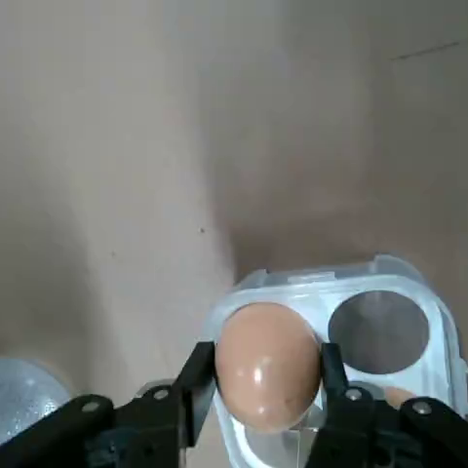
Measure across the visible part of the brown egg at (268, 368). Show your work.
Real size ≈ 4.6 cm
Edge pixels: (268, 302), (268, 432)
Size in pixels = 432 − 302 = 130 px
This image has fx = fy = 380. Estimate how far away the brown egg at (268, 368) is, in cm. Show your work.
Depth = focal length × real size / size in pixels = 380 × 4.6 / 130 = 13.4 cm
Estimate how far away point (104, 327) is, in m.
0.208
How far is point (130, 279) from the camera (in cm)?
19.8
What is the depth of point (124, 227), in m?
0.191
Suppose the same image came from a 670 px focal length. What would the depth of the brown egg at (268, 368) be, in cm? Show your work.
Depth = focal length × real size / size in pixels = 670 × 4.6 / 130 = 23.7 cm
